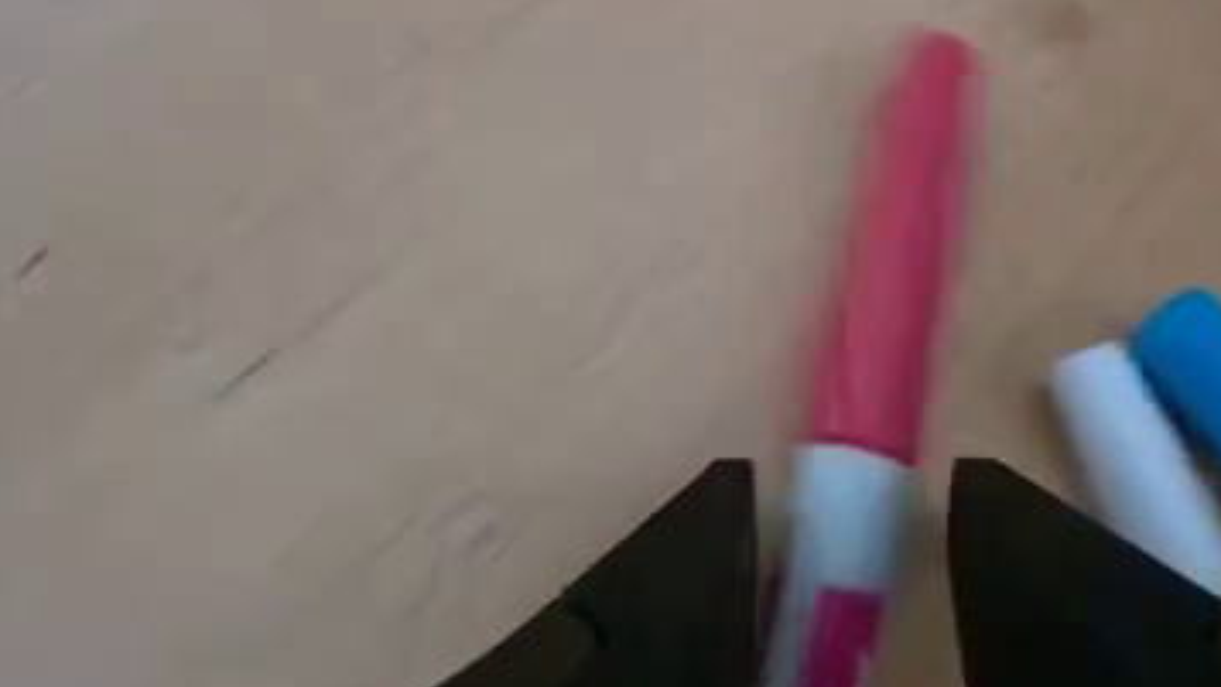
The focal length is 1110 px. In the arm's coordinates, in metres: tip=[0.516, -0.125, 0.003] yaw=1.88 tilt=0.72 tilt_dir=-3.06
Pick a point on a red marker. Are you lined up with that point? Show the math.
Red marker: at (884, 278)
Going straight down, the gripper lands at: (817, 511)
Error right in the picture ≈ 0.006 m
Error up in the picture ≈ 0.022 m
Picture right, in the arm's axes = (cos(yaw), sin(yaw)) = (cos(1.88), sin(1.88)) = (-0.304, 0.953)
Picture up, in the arm's axes = (-sin(yaw), cos(yaw)) = (-0.953, -0.304)
Move = error right × picture right + error up × picture up = 0.006 × (-0.304, 0.953) + 0.022 × (-0.953, -0.304) = (-0.023, -0.001) m
Target = tip + move = (0.516, -0.125) + (-0.023, -0.001) = (0.493, -0.126) m
Length of the move = √((-0.023)² + (-0.001)²) = 0.023 m
Lined up (within 0.02 m)? 0.023 ≥ 0.02, so no
